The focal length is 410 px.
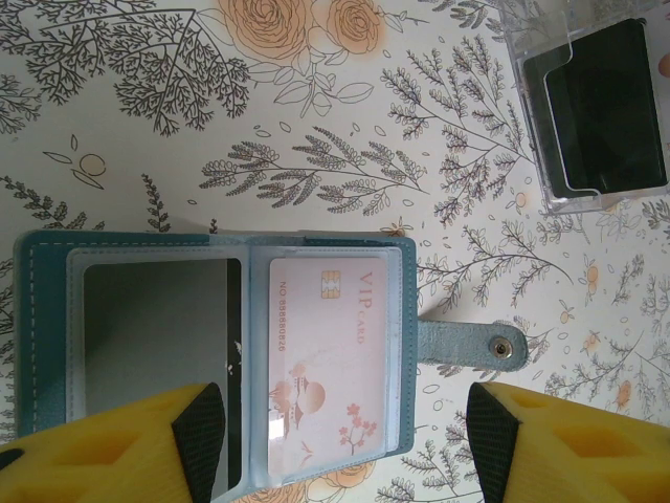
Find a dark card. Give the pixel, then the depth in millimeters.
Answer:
(158,335), 122 millimeters

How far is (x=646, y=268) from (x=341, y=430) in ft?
0.968

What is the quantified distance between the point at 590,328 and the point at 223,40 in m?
0.292

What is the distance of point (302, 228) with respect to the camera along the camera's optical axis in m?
0.173

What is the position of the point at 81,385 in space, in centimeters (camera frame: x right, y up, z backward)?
(-6.7, -3.4, -10.5)

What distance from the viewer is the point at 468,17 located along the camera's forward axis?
21.7 centimetres

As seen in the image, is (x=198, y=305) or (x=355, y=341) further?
(x=355, y=341)

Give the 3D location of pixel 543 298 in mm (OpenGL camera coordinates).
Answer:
(131, -29, -259)

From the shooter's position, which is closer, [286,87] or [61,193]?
[61,193]

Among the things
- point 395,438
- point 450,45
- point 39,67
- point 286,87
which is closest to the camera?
point 39,67

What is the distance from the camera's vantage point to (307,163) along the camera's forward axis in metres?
0.173

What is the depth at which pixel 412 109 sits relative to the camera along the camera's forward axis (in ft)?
0.658

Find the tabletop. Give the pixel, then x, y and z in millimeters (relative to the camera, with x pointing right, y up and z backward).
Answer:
[315, 105], at (-10, 63, -174)

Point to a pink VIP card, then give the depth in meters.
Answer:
(330, 367), 0.169 meters

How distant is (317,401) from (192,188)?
3.84 inches

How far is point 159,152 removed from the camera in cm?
14.5

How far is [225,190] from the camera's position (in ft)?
0.514

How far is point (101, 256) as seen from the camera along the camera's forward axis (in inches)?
4.31

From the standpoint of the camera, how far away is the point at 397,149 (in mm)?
197
